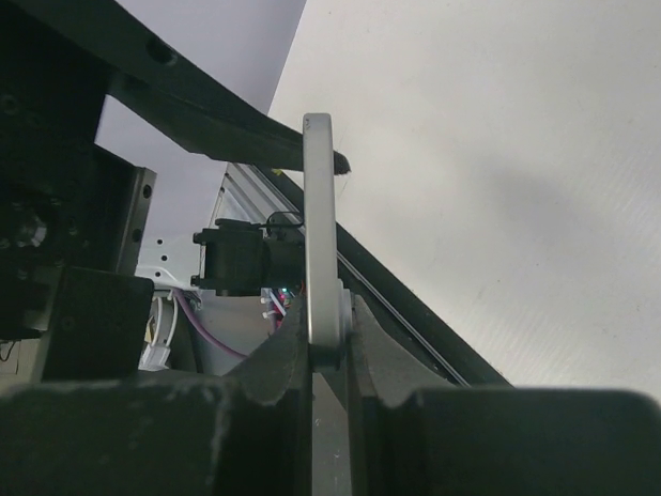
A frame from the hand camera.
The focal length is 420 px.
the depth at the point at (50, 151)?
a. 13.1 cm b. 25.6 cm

a

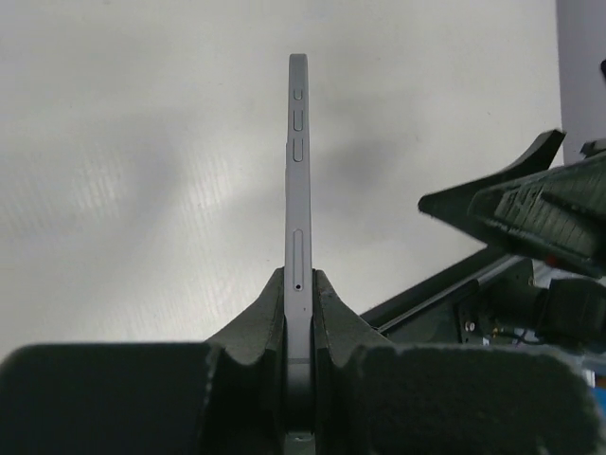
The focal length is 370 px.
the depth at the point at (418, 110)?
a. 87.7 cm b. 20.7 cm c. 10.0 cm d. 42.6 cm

d

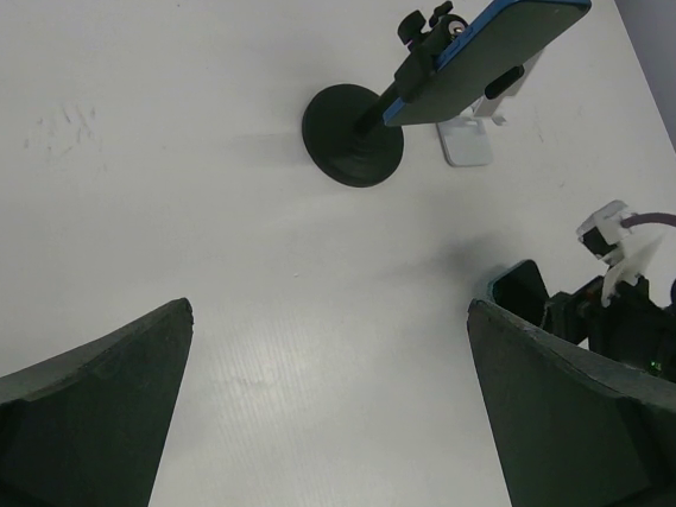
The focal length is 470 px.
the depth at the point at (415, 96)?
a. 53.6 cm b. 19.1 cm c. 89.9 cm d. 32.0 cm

d

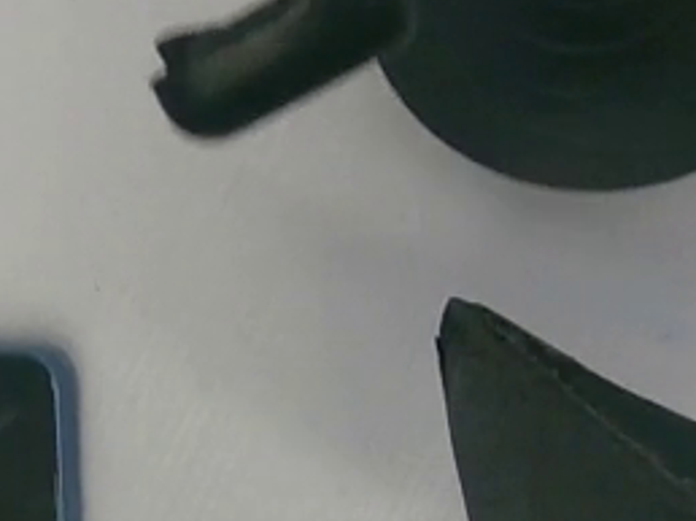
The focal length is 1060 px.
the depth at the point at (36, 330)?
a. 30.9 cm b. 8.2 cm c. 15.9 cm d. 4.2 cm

a

